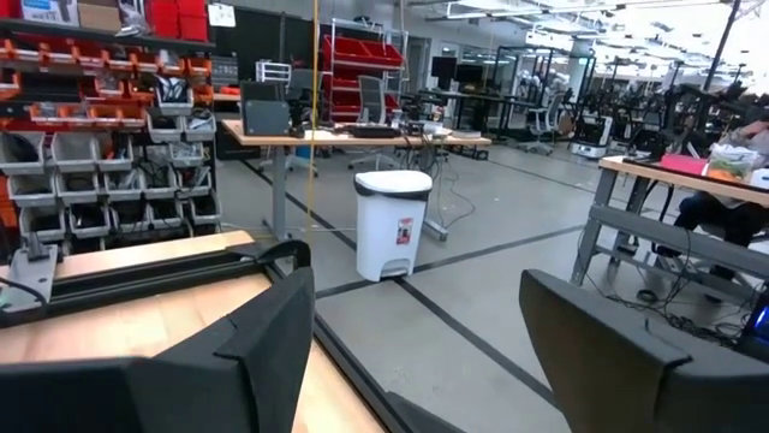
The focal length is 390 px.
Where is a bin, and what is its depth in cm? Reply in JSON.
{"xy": [393, 191], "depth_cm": 204.9}
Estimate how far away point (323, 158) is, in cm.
497.9
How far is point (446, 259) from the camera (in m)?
2.66
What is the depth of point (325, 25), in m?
4.86
